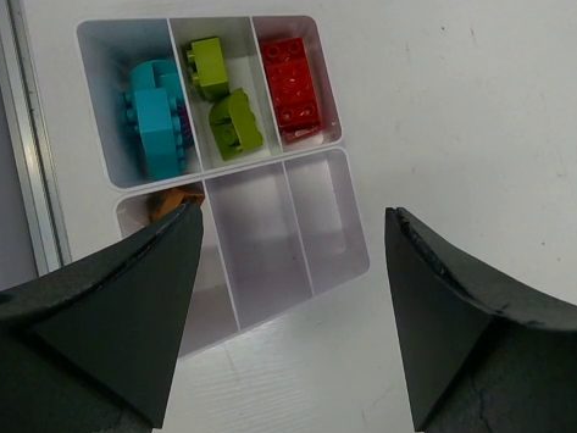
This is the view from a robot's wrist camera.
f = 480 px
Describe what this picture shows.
Two black gripper fingers reach over a white surface holding divided plastic bins, some of whose compartments contain colourful toy building bricks.
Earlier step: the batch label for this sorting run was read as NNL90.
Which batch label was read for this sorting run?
The batch label was NNL90.
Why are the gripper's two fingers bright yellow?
They aren't yellow; the gripper's fingers are black.
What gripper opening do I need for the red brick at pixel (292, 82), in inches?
1.2 inches
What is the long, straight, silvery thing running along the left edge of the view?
A metal rail or frame edge
